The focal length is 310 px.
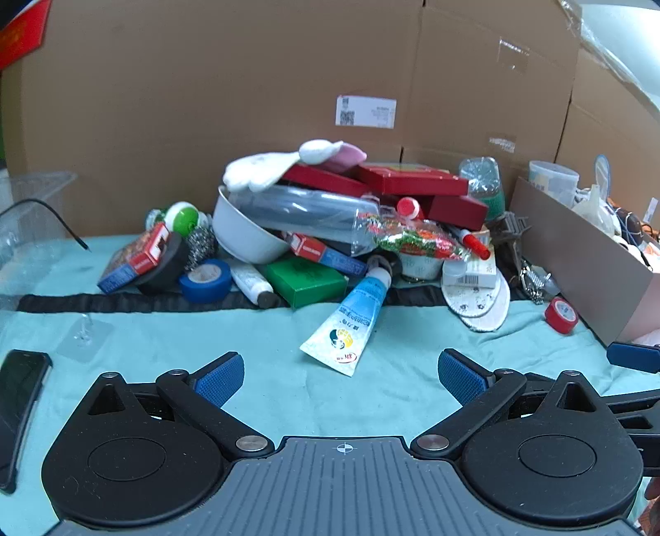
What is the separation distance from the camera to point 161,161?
0.34m

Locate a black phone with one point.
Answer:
(18, 396)

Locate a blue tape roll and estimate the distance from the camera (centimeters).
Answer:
(206, 280), 29.1 centimeters

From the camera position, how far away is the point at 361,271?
34.8 cm

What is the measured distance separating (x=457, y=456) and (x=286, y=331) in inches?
8.88

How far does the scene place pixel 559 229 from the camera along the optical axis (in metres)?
0.37

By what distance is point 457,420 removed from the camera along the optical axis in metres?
0.07

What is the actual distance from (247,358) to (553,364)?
304mm

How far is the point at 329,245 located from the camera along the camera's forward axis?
1.049ft

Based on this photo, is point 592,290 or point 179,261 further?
point 592,290

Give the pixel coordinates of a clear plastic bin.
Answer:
(32, 215)

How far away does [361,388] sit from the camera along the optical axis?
0.23 metres

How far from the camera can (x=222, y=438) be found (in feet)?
0.20

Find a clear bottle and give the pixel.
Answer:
(313, 215)

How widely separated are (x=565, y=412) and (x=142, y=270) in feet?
1.09

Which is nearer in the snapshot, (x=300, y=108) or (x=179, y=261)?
(x=179, y=261)

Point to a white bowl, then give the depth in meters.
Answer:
(247, 235), 0.299 meters

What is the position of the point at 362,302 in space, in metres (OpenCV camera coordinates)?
(0.020, 0.021, 0.287)

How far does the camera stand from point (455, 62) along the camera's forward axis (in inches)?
13.05

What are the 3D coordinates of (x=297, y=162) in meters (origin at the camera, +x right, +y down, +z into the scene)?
(-0.045, -0.120, 0.298)

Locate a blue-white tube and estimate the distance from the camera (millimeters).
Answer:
(351, 322), 271 millimeters

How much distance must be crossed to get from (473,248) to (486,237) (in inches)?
2.27
